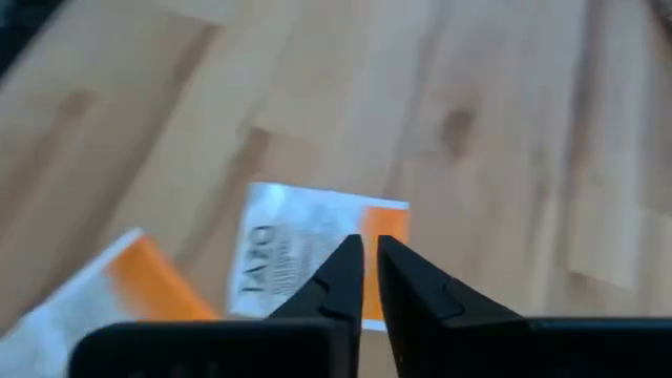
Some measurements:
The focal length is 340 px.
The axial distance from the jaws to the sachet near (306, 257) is 0.049 metres.
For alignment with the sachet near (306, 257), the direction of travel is left.
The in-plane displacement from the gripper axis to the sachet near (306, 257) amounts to 0.028 metres to the left and 0.034 metres down.
